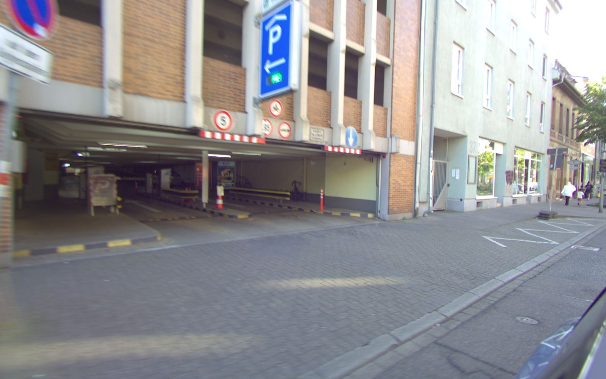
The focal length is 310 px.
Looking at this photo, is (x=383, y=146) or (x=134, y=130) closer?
(x=134, y=130)

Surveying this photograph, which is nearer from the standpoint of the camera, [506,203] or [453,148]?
[453,148]

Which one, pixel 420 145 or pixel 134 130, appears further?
pixel 420 145

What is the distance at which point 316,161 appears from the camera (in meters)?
14.8

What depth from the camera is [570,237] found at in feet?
29.3

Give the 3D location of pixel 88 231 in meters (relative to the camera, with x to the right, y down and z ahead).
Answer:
(-4.11, 0.86, 6.12)

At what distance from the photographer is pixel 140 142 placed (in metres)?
10.6

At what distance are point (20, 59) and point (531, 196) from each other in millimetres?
24619

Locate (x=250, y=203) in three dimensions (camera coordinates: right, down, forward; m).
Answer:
(-2.00, 0.70, 13.01)

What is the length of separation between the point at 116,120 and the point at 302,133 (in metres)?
3.79

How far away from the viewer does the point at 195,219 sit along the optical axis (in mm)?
8563

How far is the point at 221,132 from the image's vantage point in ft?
20.6

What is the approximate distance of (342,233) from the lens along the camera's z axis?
7677mm

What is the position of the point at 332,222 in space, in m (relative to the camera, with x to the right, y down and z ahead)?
(0.96, 0.99, 8.91)

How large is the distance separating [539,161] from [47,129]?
85.5ft

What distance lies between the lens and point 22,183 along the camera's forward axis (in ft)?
32.7

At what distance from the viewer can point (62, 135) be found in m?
8.91

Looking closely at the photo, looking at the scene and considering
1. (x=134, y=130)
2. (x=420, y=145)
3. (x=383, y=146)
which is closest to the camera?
(x=134, y=130)

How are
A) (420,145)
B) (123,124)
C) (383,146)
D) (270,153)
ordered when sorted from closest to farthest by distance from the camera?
(123,124), (383,146), (420,145), (270,153)

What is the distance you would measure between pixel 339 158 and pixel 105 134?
26.0 ft

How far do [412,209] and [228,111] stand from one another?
7.38 metres

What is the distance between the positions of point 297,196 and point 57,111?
10.4 meters

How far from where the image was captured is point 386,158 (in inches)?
401
